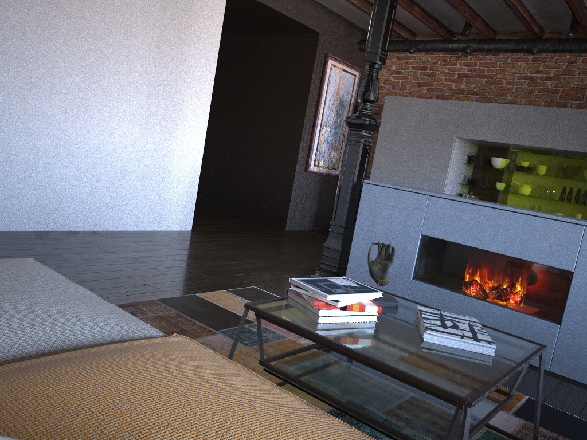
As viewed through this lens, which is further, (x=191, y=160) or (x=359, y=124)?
(x=191, y=160)

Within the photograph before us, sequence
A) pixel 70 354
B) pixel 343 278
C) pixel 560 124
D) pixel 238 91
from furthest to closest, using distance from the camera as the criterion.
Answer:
pixel 238 91 → pixel 560 124 → pixel 343 278 → pixel 70 354

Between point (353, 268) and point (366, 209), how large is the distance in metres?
0.42

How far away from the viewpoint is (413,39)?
625 cm

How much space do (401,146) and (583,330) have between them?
11.5 ft

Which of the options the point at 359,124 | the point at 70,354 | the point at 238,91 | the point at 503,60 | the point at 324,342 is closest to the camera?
the point at 70,354

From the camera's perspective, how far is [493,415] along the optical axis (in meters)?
1.61

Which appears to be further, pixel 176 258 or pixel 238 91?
pixel 238 91

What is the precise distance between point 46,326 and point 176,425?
61 cm

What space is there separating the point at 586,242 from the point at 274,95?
15.0 ft

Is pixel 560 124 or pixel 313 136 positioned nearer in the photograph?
pixel 560 124

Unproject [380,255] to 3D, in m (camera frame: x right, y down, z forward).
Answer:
(0.36, 0.14, 2.12)

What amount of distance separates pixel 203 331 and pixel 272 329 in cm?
38

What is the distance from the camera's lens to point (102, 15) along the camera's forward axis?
401 centimetres

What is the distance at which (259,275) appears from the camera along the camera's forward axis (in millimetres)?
3808

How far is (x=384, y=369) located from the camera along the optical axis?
1342 mm

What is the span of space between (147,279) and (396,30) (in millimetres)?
4519

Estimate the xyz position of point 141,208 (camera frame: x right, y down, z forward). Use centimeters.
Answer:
(-139, -14, 467)

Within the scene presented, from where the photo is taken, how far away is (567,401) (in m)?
2.40

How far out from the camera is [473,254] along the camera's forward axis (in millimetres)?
3028

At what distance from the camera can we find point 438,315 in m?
1.82

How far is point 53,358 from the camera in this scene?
3.61 feet

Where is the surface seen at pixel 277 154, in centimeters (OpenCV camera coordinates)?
(-21, -88, 646)
